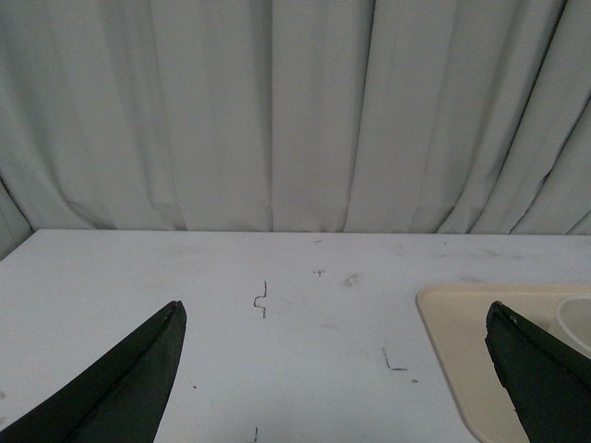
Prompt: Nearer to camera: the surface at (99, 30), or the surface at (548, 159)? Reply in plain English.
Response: Looks like the surface at (99, 30).

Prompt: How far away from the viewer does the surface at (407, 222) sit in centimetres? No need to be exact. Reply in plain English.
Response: Close to 61 cm.

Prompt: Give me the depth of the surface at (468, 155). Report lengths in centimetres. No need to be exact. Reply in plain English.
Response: Estimated at 53 cm.

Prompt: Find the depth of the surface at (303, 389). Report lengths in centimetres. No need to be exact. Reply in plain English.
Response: Close to 37 cm.

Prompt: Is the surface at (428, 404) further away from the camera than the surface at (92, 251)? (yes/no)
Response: no

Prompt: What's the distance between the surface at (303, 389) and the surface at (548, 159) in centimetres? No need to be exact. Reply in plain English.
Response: Estimated: 46 cm.

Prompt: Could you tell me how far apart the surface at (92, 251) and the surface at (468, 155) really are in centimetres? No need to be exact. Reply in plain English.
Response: Best guess: 59 cm.

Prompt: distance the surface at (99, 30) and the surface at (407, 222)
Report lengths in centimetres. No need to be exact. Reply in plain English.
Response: 50 cm or so.

